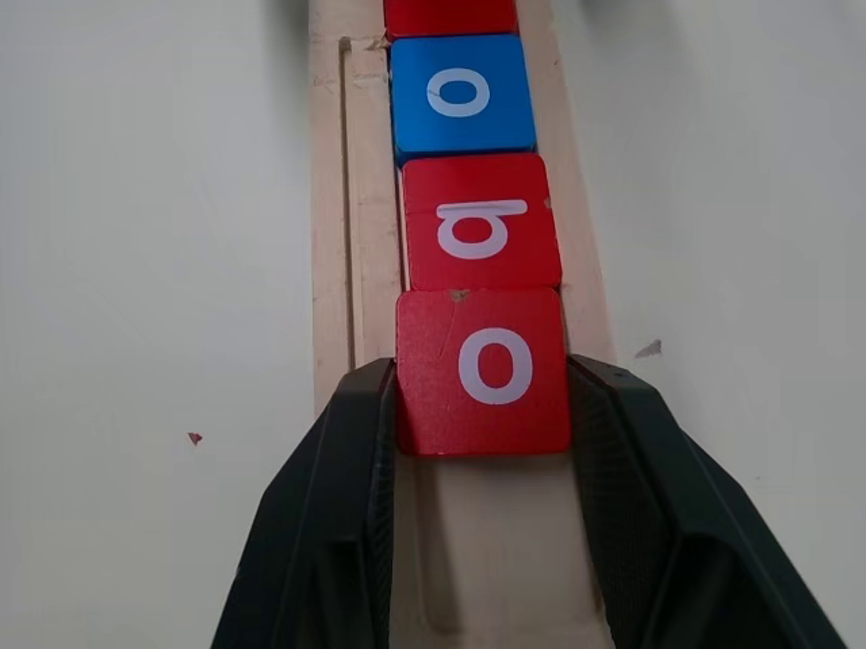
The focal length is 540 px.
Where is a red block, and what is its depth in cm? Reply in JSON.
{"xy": [482, 375], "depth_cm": 8.6}
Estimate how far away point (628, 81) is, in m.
0.121
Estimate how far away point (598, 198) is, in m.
0.113
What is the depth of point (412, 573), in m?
0.089
